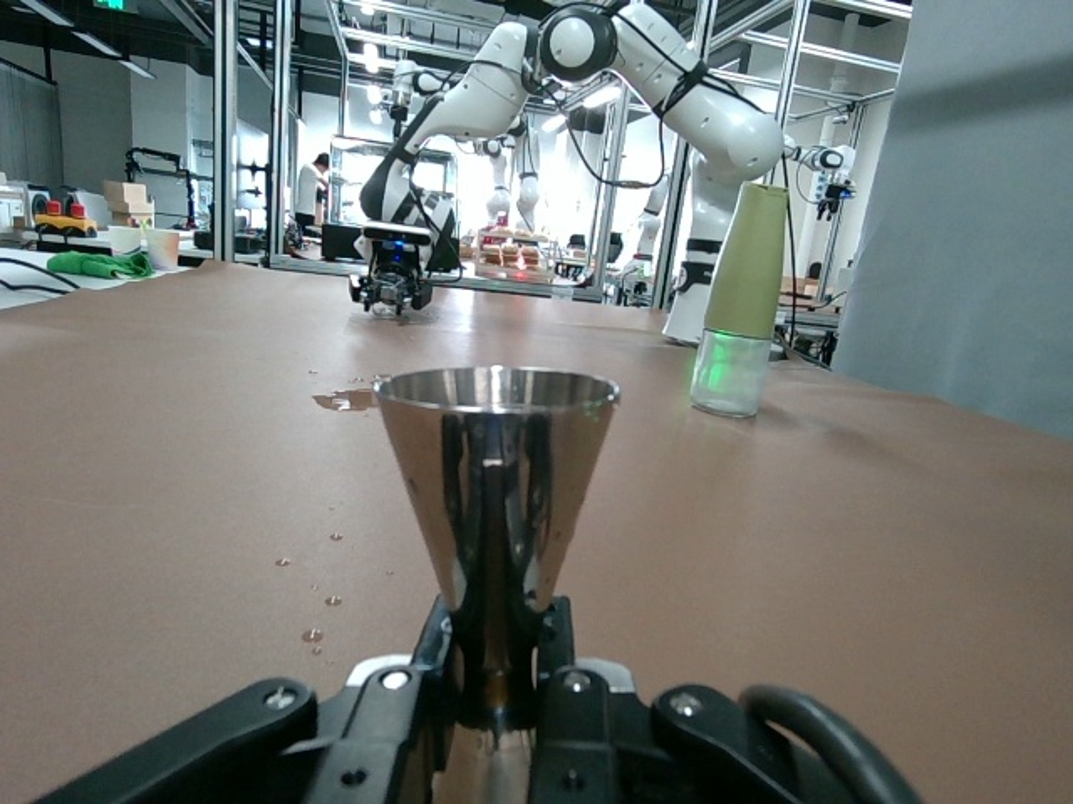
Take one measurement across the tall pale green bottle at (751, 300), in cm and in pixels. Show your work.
True span ≈ 6.6 cm
Endpoints: (712, 292), (777, 306)
Span in pixels = √((777 − 712)² + (306 − 292)²) = 66 px
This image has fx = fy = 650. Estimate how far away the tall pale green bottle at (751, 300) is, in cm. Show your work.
Distance from the camera = focal length × true span ÷ span in pixels = 650 × 6.6 ÷ 66 = 65.0 cm
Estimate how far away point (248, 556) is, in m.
0.29
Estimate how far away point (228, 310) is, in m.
0.94
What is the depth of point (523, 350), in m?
0.91
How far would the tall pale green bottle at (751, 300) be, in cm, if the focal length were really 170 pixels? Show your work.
Distance from the camera = focal length × true span ÷ span in pixels = 170 × 6.6 ÷ 66 = 17.0 cm
